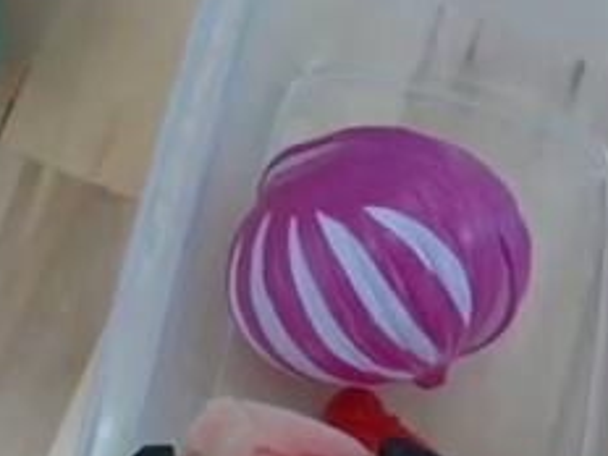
need width of the pink striped ball
Answer: 5.1 centimeters
In this picture, how far from the camera is the pink striped ball?
Answer: 13.4 centimeters
What's the range from the camera to the tupperware?
Answer: 20.9 centimeters
